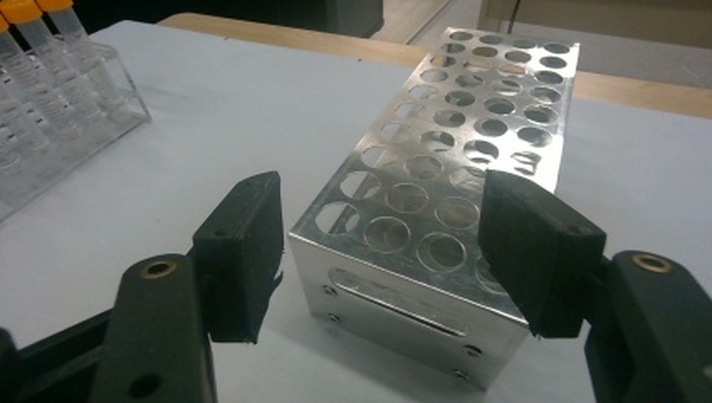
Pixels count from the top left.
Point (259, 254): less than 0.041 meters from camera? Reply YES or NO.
NO
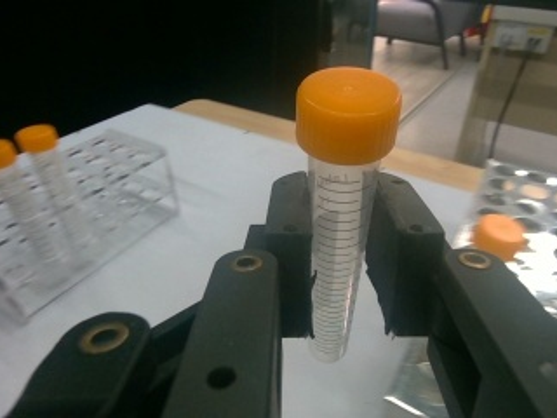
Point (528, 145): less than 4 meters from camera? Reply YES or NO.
YES
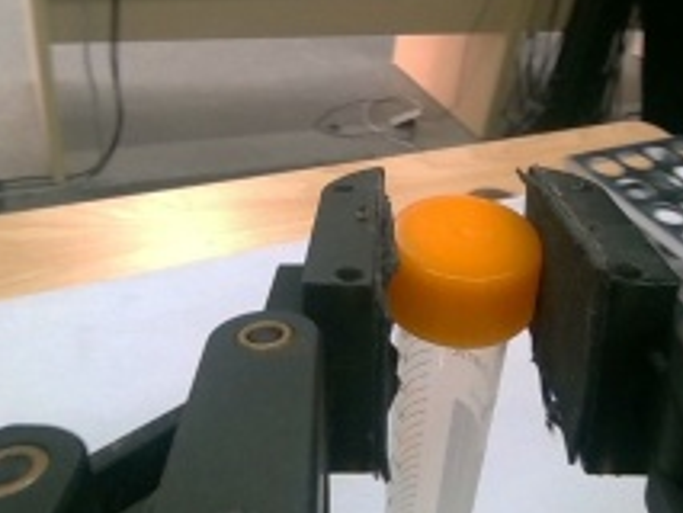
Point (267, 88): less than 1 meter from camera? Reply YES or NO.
NO
